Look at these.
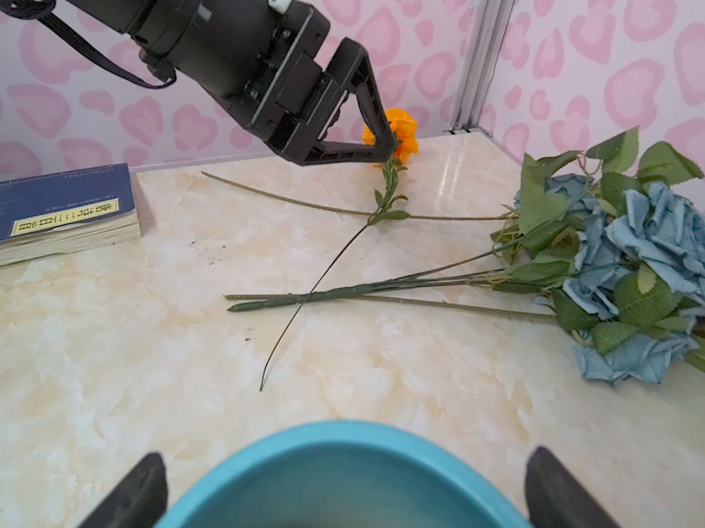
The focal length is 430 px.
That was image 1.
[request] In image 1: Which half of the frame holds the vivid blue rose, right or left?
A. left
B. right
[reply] B
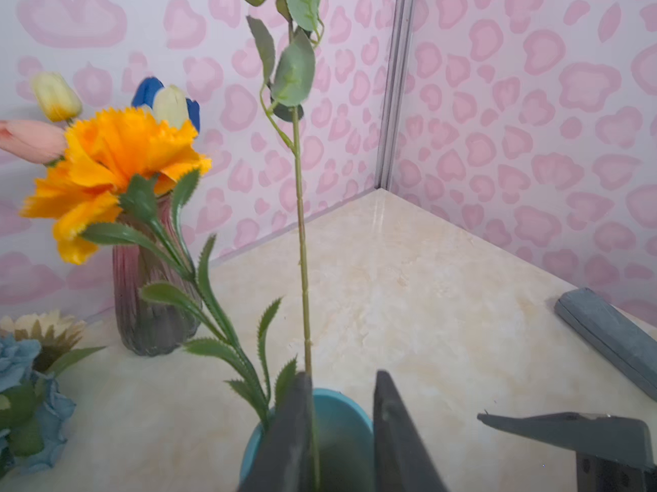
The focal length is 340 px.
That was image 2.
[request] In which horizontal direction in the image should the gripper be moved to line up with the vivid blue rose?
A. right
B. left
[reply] B
